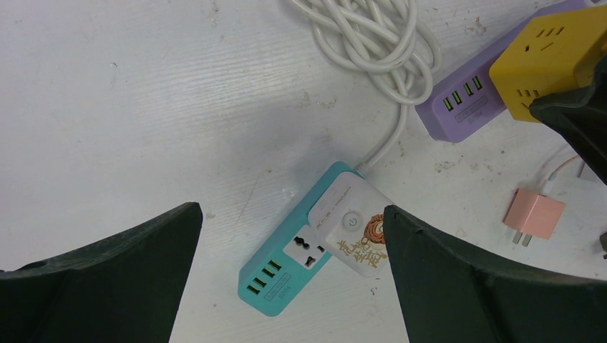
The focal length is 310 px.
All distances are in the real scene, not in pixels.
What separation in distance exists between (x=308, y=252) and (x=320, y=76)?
0.161m

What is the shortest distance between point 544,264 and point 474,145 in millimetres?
179

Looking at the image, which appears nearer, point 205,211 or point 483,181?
point 205,211

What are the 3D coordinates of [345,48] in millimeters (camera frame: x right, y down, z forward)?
(38, -111, 271)

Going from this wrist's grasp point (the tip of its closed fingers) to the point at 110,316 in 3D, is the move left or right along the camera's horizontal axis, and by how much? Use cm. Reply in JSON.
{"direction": "left", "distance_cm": 4.5}

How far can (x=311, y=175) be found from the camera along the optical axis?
301 millimetres

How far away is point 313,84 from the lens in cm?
28.1

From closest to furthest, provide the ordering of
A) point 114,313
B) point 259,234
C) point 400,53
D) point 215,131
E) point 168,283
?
point 114,313 < point 168,283 < point 400,53 < point 215,131 < point 259,234

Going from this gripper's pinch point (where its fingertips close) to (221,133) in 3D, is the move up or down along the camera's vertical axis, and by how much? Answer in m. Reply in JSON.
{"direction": "up", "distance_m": 0.055}

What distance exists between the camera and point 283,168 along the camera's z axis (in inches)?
11.65

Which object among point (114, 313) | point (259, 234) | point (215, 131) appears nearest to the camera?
point (114, 313)

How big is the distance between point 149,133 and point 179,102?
0.127 feet

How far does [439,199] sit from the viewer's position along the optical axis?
32.3 cm

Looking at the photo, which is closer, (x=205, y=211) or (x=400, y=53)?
(x=400, y=53)

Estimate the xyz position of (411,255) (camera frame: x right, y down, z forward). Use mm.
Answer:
(39, 28, 110)

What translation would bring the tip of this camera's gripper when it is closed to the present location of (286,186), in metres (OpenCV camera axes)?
(-0.009, -0.006, 0.151)

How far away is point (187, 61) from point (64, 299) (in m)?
0.240

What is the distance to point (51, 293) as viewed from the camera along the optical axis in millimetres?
62

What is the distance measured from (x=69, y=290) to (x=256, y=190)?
0.232m

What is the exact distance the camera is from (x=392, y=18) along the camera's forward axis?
0.902 ft

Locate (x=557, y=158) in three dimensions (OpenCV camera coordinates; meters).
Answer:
(0.276, -0.018, 0.329)

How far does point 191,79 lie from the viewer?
0.268 meters

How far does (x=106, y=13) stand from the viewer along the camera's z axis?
24.9cm

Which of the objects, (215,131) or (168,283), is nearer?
(168,283)

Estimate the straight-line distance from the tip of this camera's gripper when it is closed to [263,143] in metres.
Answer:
0.149

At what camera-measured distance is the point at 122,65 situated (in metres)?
0.259

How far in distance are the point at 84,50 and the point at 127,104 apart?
2.06 inches
